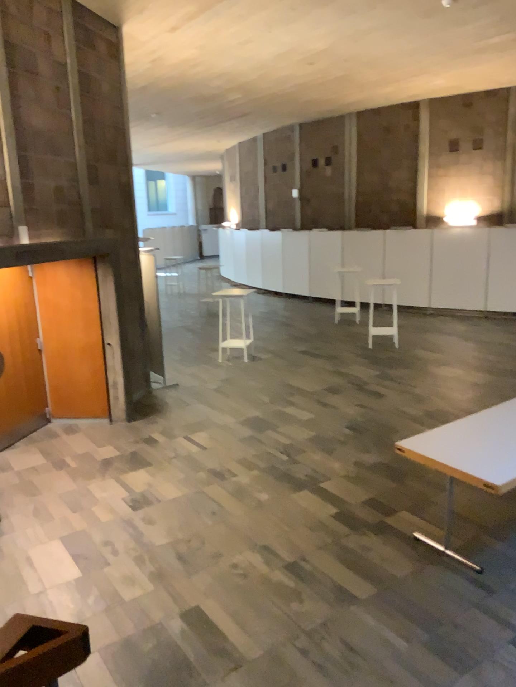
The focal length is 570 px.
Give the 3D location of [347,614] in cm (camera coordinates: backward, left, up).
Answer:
(-351, -55, -172)

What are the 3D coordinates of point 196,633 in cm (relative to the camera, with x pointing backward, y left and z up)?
(-339, 36, -178)

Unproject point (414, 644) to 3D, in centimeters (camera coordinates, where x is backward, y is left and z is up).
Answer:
(-325, -90, -176)

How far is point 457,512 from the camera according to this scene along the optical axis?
458 cm

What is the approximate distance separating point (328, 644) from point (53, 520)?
8.33 feet

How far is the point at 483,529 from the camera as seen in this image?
14.3 ft

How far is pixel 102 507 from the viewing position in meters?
4.86

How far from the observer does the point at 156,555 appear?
13.7 ft

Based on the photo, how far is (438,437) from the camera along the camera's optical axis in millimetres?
4320

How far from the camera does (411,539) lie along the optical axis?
425 cm

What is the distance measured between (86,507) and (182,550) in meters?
1.12

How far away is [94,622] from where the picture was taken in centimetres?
351

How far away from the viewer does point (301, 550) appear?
418cm

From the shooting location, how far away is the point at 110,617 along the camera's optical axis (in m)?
3.56
